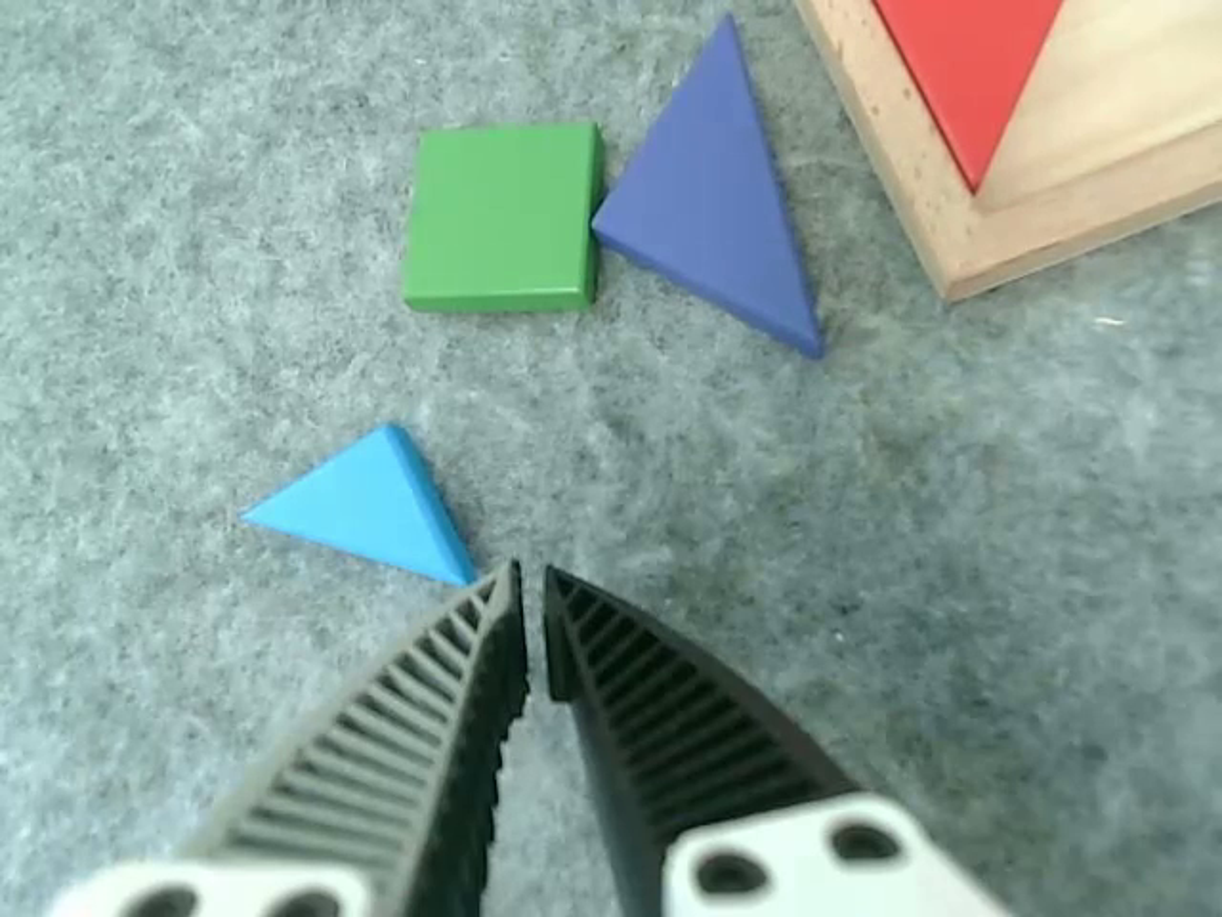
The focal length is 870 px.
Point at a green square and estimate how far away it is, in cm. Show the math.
Pixel: (503, 214)
Edge pixels: (409, 217), (590, 217)
Size in pixels = 590 − 409 = 181 px
Real size ≈ 3.8 cm
Distance from the camera = focal length × real size / size in pixels = 870 × 3.8 / 181 = 18.3 cm
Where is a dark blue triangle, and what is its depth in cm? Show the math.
Pixel: (715, 191)
Edge pixels: (596, 237), (780, 184)
Size in pixels = √((780 − 596)² + (237 − 184)²) = 191 px
Real size ≈ 3.6 cm
Distance from the camera = focal length × real size / size in pixels = 870 × 3.6 / 191 = 16.4 cm
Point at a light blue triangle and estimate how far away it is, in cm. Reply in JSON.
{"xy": [361, 507], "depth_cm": 16.8}
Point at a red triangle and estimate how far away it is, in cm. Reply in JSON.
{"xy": [963, 67], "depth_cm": 15.9}
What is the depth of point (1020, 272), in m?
0.157
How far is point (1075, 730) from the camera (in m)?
0.147
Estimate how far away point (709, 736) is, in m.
0.093
